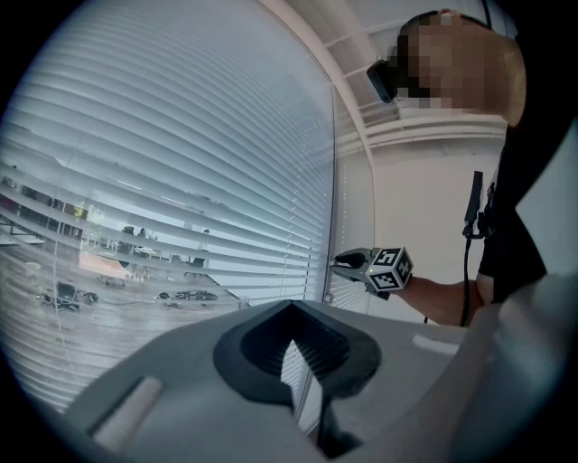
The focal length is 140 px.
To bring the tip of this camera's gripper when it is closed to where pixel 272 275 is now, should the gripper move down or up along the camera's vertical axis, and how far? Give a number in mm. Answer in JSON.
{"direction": "down", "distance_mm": 40}

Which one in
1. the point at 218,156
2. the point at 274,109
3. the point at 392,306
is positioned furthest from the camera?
the point at 392,306

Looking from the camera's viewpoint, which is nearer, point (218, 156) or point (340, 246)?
point (218, 156)

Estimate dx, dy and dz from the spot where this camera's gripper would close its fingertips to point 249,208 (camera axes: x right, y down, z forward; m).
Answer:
(-0.081, -0.093, 0.125)

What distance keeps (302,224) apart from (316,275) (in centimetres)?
16.5

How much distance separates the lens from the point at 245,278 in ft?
0.761

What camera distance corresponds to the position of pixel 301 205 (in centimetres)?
34.8

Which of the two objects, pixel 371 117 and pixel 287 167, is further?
pixel 371 117

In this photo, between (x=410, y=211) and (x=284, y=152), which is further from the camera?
(x=410, y=211)

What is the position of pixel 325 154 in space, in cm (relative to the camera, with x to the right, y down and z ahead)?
(13.2, -29.3, 47.3)

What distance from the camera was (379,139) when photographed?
1.403 m

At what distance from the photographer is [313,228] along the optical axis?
390 mm

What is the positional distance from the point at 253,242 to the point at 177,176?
159 mm

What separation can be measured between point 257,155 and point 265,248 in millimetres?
183

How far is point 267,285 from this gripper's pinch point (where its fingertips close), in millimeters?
178

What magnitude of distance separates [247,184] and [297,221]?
154 millimetres

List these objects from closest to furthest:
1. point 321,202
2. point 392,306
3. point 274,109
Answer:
point 274,109 < point 321,202 < point 392,306

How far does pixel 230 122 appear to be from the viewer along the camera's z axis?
19.4 cm

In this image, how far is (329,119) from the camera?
539 mm

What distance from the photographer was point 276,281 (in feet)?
0.938

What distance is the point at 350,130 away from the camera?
81.9 centimetres

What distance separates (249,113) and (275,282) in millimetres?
361

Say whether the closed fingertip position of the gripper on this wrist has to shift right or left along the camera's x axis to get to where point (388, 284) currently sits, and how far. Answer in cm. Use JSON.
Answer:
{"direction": "right", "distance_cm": 19.3}

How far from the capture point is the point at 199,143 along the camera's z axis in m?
0.159

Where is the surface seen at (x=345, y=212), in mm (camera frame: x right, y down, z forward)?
(250, -87, 600)

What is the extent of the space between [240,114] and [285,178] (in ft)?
0.544

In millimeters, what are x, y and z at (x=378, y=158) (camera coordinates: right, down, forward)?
(1221, -1007, 1577)
